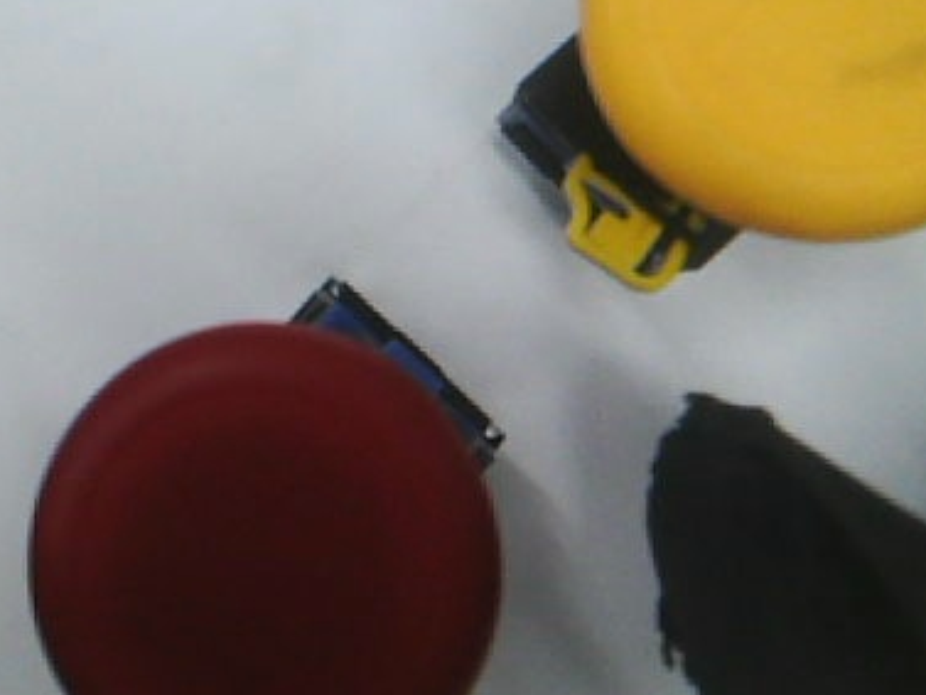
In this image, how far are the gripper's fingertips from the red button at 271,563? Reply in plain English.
I'd put it at 23 mm.
